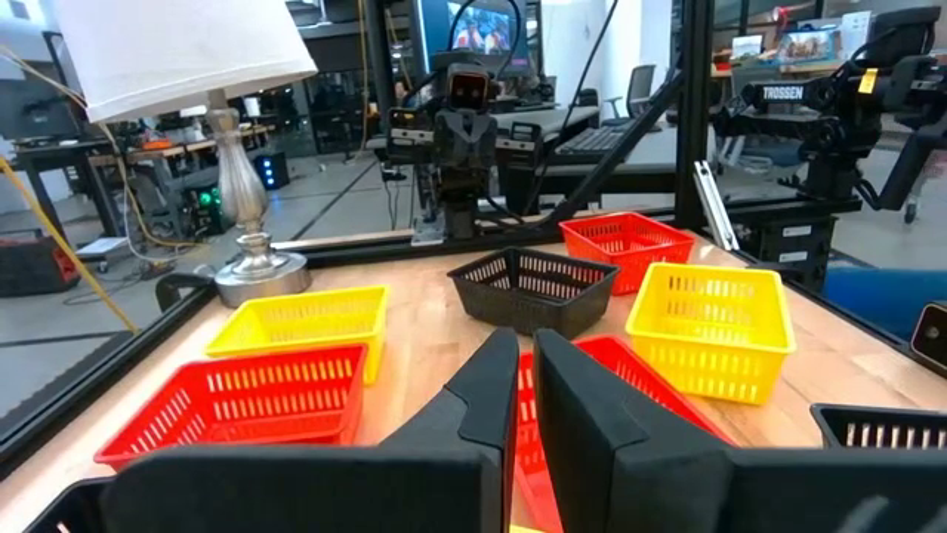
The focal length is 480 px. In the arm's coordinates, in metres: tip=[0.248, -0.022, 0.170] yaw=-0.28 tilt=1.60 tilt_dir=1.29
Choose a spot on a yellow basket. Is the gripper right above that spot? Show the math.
Yellow basket: at (708, 326)
Going straight down, the gripper lands: below the image
Error right in the image ~ 0.196 m
Error up in the image ~ 0.322 m
Image right, in the arm's axes = (cos(yaw), sin(yaw)) = (cos(-0.28), sin(-0.28)) = (0.961, -0.276)
Image up, in the arm's axes = (-sin(yaw), cos(yaw)) = (0.276, 0.961)
Move = error right * image right + error up * image up = 0.196 * (0.961, -0.276) + 0.322 * (0.276, 0.961) = (0.277, 0.255) m
Goal = tip + move = (0.248, -0.022) + (0.277, 0.255) = (0.525, 0.233) m
Distance to move = sqrt(0.277**2 + 0.255**2) = 0.377 m
Lined up (within 0.02 m)? 0.377 >= 0.02, so no
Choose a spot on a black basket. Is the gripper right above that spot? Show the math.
Black basket: at (518, 304)
Going straight down, the gripper lands: below the image
Error right in the image ~ 0.017 m
Error up in the image ~ 0.340 m
Image right, in the arm's axes = (cos(yaw), sin(yaw)) = (cos(-0.28), sin(-0.28)) = (0.961, -0.276)
Image up, in the arm's axes = (-sin(yaw), cos(yaw)) = (0.276, 0.961)
Move = error right * image right + error up * image up = 0.017 * (0.961, -0.276) + 0.340 * (0.276, 0.961) = (0.110, 0.322) m
Goal = tip + move = (0.248, -0.022) + (0.110, 0.322) = (0.358, 0.300) m
Distance to move = sqrt(0.110**2 + 0.322**2) = 0.340 m
Lined up (within 0.02 m)? 0.340 >= 0.02, so no
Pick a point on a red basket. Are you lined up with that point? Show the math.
Red basket: at (271, 399)
Going straight down, the gripper lands: below the image
Error right in the image ~ -0.192 m
Error up in the image ~ 0.235 m
Image right, in the arm's axes = (cos(yaw), sin(yaw)) = (cos(-0.28), sin(-0.28)) = (0.961, -0.276)
Image up, in the arm's axes = (-sin(yaw), cos(yaw)) = (0.276, 0.961)
Move = error right * image right + error up * image up = -0.192 * (0.961, -0.276) + 0.235 * (0.276, 0.961) = (-0.120, 0.279) m
Goal = tip + move = (0.248, -0.022) + (-0.120, 0.279) = (0.128, 0.257) m
Distance to move = sqrt((-0.120)**2 + 0.279**2) = 0.304 m
Lined up (within 0.02 m)? 0.304 >= 0.02, so no
